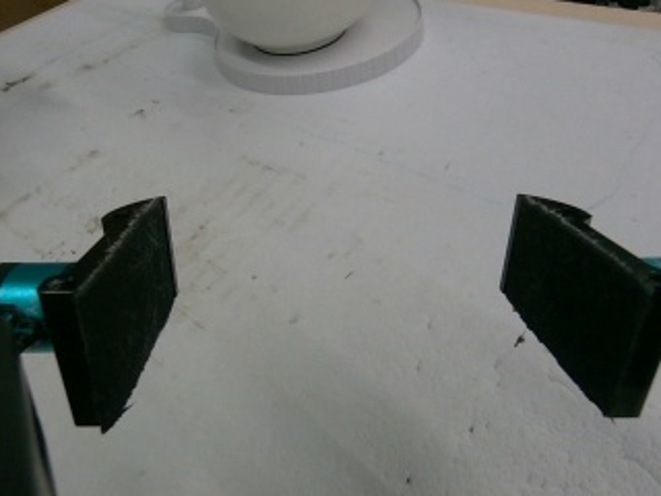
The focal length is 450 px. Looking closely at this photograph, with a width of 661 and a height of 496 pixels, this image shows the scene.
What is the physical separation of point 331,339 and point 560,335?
0.335 ft

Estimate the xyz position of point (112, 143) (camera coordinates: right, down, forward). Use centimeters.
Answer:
(-15.1, -7.2, 30.2)

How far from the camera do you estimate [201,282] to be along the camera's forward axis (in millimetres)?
211

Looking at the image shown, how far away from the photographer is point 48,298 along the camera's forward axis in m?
0.07

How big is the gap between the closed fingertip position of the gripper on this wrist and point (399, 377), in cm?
7.5

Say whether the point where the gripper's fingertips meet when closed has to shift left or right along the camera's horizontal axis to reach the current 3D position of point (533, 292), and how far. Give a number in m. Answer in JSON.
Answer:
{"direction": "right", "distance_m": 0.044}

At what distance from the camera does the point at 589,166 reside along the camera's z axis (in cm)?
23.3

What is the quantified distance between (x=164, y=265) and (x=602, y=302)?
88mm

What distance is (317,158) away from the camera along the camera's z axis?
26.3 centimetres

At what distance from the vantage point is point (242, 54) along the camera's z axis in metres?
0.34

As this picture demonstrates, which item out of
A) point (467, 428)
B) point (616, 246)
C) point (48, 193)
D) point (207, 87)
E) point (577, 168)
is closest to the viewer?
point (616, 246)

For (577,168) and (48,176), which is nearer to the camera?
(577,168)

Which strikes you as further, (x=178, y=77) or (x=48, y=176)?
(x=178, y=77)

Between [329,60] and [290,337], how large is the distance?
0.690 feet

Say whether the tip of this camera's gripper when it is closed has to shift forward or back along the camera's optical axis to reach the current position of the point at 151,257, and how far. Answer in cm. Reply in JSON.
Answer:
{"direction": "back", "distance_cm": 1.9}

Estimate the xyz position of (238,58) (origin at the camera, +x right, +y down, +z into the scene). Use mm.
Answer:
(-70, -143, 336)

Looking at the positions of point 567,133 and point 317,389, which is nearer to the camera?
point 317,389

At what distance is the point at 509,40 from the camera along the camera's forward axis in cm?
32.8

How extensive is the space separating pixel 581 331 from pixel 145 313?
8.6 cm

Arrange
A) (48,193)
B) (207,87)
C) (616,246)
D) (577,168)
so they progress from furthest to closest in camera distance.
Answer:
1. (207,87)
2. (48,193)
3. (577,168)
4. (616,246)

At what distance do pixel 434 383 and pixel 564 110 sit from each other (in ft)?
0.62

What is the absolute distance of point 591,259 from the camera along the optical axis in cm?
8.6

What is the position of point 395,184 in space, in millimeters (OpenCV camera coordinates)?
(34, -33, 240)

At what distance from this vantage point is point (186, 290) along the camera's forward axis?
0.21m

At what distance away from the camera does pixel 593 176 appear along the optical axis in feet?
0.75

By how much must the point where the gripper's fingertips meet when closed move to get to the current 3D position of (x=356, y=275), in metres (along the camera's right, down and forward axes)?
(0.009, 0.006, 0.091)

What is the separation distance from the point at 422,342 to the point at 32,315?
13.9cm
